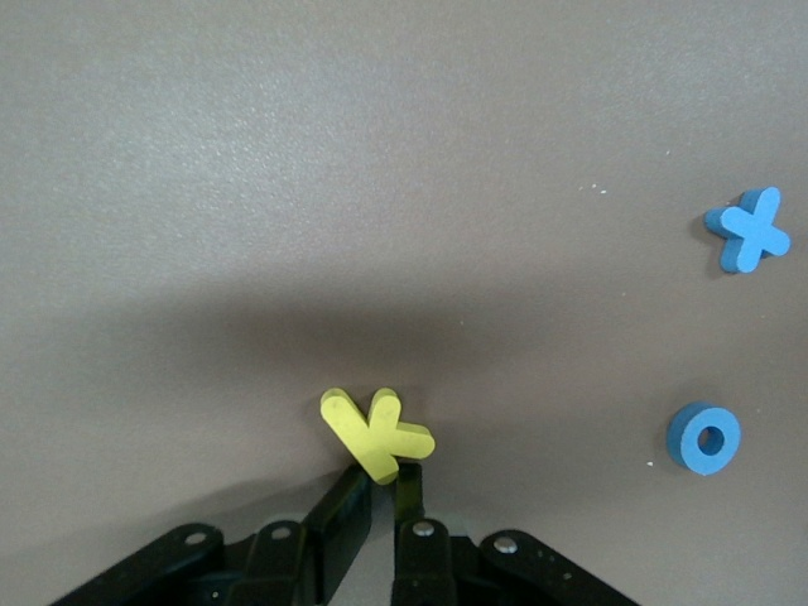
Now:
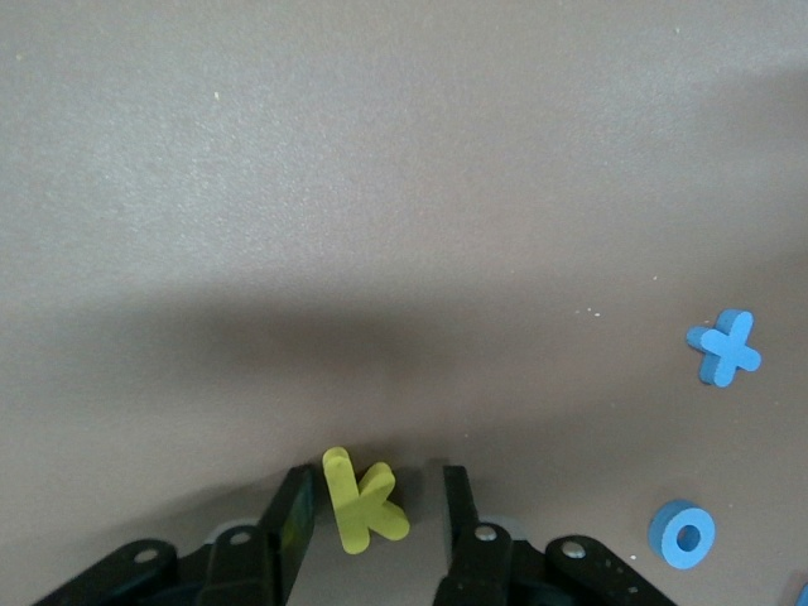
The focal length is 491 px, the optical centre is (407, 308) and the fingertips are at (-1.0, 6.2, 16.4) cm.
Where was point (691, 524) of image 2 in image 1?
[713, 425]
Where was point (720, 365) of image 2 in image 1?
[743, 248]
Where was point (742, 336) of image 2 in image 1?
[769, 215]
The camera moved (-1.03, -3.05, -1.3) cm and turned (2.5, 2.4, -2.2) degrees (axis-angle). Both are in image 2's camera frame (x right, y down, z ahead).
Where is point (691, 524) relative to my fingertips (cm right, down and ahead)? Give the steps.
In image 1: (713, 425)
Lens distortion: small
With the camera's turn undone = (713, 425) rotated by (-2.5, -2.4, 2.2) degrees = (684, 456)
Disparity in y = 456 − 524 = -68 px
Pixels from centre = 456 − 308 = 148 px
Depth = (focal length × move down − pixels from centre × move ahead) ÷ disparity = (491 × (-3.05) − 148 × (-1.3)) ÷ (-68) = (-1497.55 − (-192.4)) ÷ (-68) = -1305.15 ÷ (-68) = 19.2 cm
Right of the camera ≈ 11.2 cm
Down from the camera ≈ 8.6 cm
Offset = (right, down, depth) − fingertips = (11.2, 8.6, 19.2) − (-1.0, 6.2, 16.4) = (12.2, 2.4, 2.8) cm
Would closing now pinch that exact spot? no
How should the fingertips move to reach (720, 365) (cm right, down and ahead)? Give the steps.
In image 1: (743, 248)
Lens distortion: small
With the camera's turn undone = (743, 248) rotated by (-2.5, -2.4, 2.2) degrees = (714, 283)
Disparity in y = 283 − 365 = -82 px
Pixels from centre = 283 − 308 = -25 px
Depth = (focal length × move down − pixels from centre × move ahead) ÷ disparity = (491 × (-3.05) − (-25) × (-1.3)) ÷ (-82) = (-1497.55 − 32.5) ÷ (-82) = -1530.05 ÷ (-82) = 18.7 cm
Right of the camera = (x − centre x) × depth ÷ focal length = (720 − 407) × 18.7 ÷ 491 = 11.9 cm
Down from the camera = (y − centre y) × depth ÷ focal length = (365 − 308) × 18.7 ÷ 491 = 2.2 cm
Offset = (right, down, depth) − fingertips = (11.9, 2.2, 18.7) − (-1.0, 6.2, 16.4) = (12.9, -4.0, 2.3) cm
Would closing now pinch that exact spot? no
